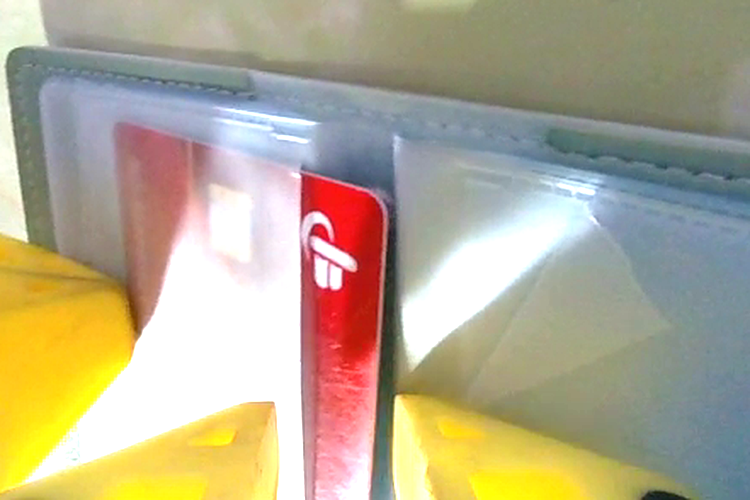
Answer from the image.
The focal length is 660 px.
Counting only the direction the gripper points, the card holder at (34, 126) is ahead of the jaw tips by 5.4 centimeters.
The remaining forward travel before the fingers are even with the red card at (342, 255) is 0.5 centimeters.
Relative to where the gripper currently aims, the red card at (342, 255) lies 0.0 centimeters to the right and 2.6 centimeters up.
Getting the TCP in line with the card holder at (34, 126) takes 6.0 centimeters to the left and 2.5 centimeters up.
